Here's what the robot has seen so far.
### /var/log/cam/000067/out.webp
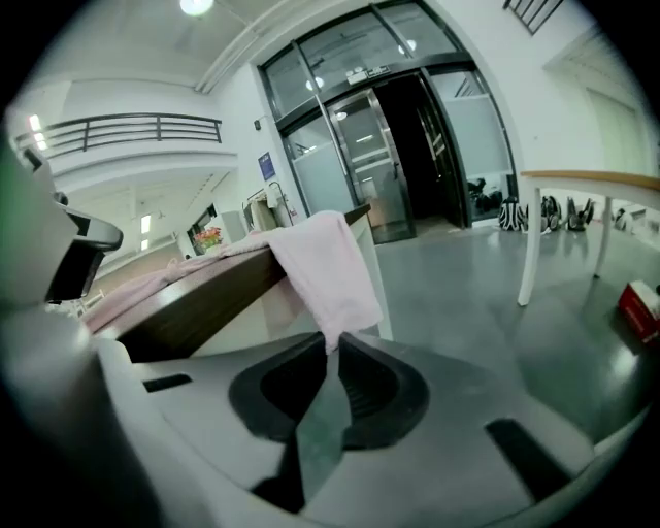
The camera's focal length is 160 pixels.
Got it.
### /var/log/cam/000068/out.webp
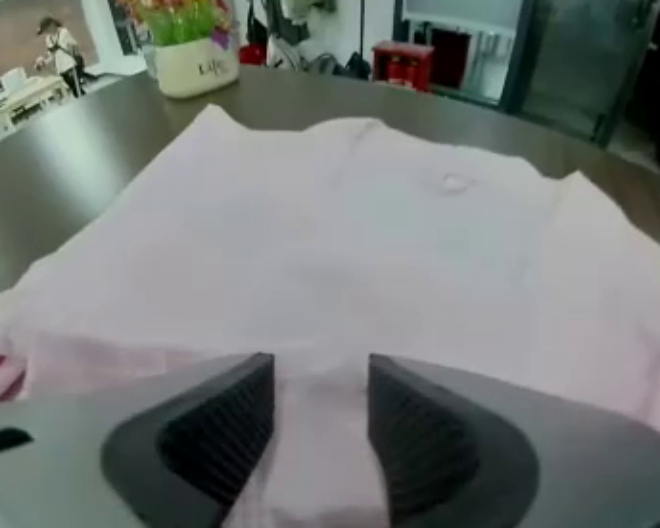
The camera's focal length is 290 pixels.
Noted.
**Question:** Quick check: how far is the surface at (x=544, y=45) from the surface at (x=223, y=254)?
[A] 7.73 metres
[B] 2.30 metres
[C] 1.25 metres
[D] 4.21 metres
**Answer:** [B] 2.30 metres

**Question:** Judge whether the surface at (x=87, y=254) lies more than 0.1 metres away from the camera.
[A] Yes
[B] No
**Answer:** [A] Yes

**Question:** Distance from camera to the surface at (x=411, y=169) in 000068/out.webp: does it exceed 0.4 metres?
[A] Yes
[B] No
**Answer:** [B] No

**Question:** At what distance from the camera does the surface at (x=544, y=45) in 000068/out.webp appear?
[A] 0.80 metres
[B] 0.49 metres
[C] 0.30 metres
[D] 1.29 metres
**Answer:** [D] 1.29 metres

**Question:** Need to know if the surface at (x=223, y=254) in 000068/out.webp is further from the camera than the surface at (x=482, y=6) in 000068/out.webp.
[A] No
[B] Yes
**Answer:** [A] No

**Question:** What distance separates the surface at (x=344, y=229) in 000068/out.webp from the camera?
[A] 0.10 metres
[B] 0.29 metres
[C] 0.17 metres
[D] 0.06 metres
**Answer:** [C] 0.17 metres

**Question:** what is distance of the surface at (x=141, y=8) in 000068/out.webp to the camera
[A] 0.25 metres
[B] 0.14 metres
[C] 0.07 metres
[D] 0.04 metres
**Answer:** [A] 0.25 metres

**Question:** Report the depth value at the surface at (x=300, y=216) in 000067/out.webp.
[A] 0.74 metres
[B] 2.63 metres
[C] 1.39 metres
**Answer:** [B] 2.63 metres

